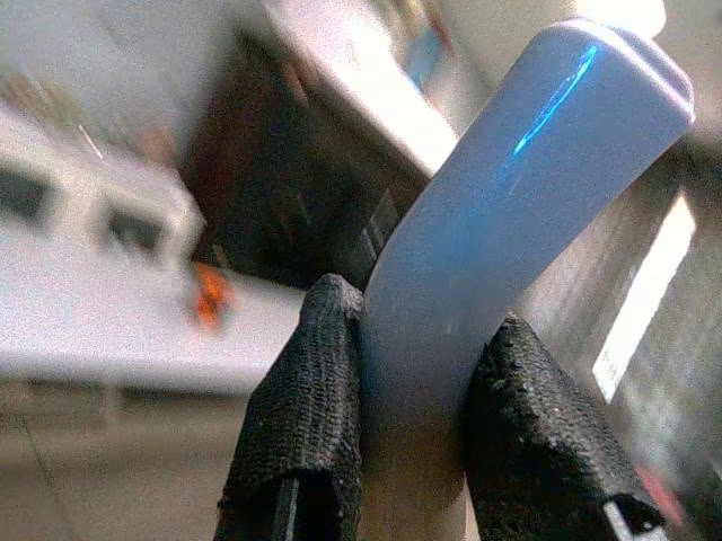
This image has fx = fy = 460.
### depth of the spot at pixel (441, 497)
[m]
0.080

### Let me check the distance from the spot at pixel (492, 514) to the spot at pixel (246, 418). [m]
0.036

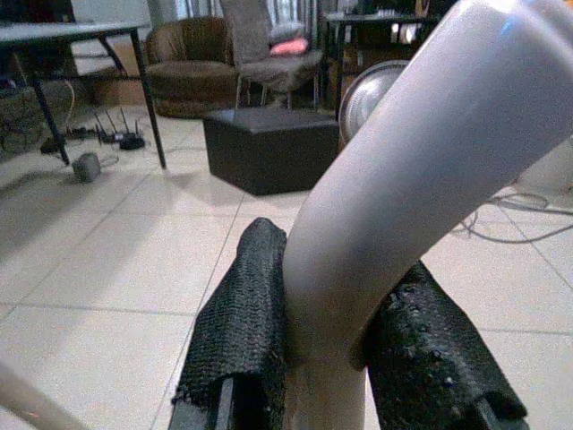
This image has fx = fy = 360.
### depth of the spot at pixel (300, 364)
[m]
0.074

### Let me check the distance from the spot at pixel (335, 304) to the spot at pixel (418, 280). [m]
0.016

